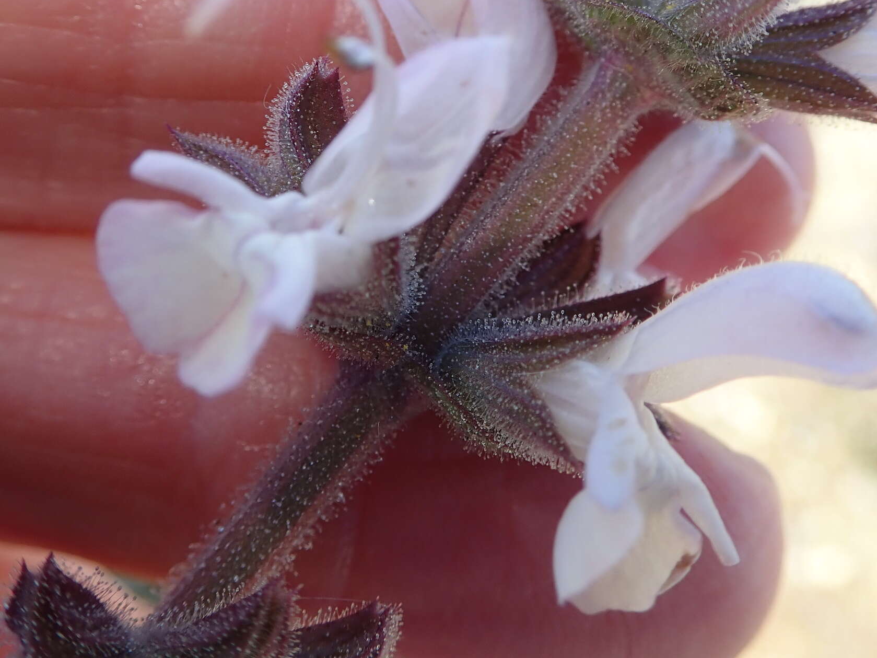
- point column 327, row 4 compared to the flower stem at column 537, row 190, nearer: The flower stem at column 537, row 190.
- the white flower at column 309, row 227/point column 201, row 450 farther from lens: Point column 201, row 450.
- d(the white flower at column 309, row 227, point column 564, row 372): 0.018 meters.
- estimated 3D distance, the pale pink petal at column 764, row 333 to the flower stem at column 537, row 190: 0.017 meters.
- d(point column 327, row 4, point column 201, row 450): 0.038 meters.
